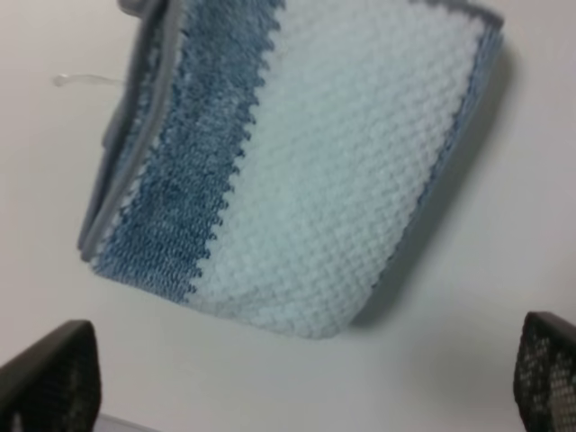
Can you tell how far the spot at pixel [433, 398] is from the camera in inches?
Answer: 13.8 inches
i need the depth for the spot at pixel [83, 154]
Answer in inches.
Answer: 12.9 inches
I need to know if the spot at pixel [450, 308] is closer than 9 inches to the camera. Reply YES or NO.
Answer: NO
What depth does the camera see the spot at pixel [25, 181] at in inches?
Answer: 13.1 inches
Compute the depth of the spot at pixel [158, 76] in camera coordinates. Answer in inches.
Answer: 9.8 inches
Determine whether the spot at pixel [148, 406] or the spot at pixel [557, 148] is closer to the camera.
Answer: The spot at pixel [557, 148]
